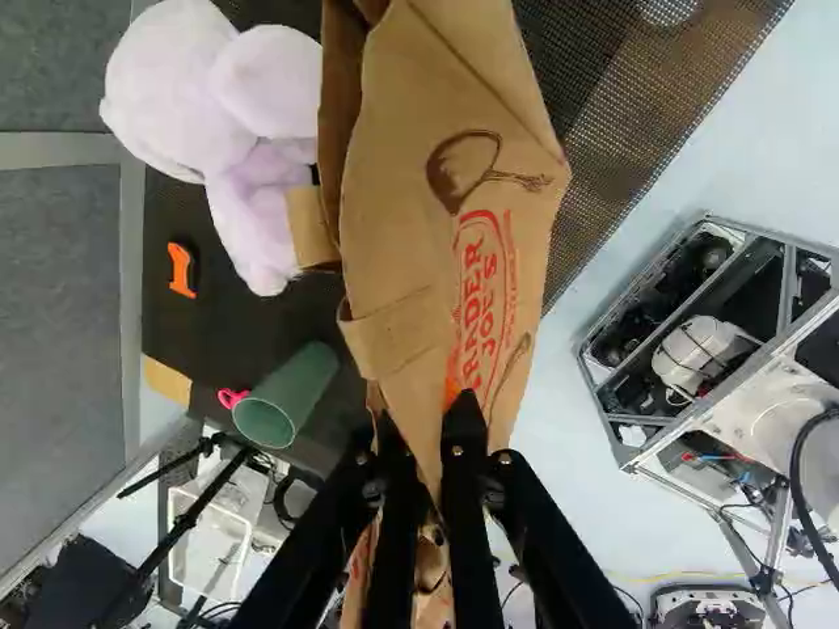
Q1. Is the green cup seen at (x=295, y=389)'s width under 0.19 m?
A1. Yes

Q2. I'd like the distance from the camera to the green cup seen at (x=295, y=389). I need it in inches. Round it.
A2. Around 17 in

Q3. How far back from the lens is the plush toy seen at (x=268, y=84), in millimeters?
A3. Around 251 mm

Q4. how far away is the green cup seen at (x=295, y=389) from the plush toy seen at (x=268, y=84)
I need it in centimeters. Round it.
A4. Around 35 cm

